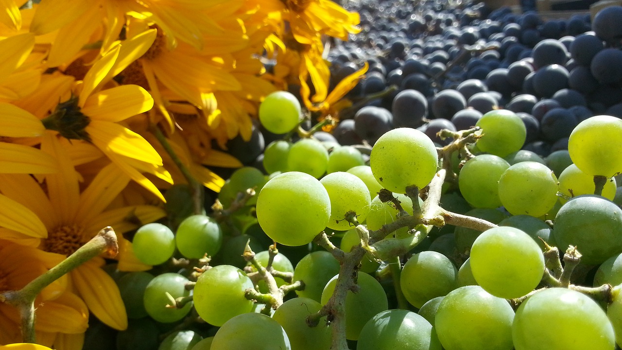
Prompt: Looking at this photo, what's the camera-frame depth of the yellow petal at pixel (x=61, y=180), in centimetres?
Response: 15.7cm

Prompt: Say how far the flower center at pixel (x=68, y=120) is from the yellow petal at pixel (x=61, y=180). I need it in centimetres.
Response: 1.9cm

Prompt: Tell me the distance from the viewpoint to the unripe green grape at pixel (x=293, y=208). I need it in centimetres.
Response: 10.7cm

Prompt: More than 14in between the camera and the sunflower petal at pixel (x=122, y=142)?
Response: No

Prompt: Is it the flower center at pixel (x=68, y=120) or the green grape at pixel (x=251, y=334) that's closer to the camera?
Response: The green grape

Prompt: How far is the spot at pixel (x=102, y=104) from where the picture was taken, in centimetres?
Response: 15.2cm

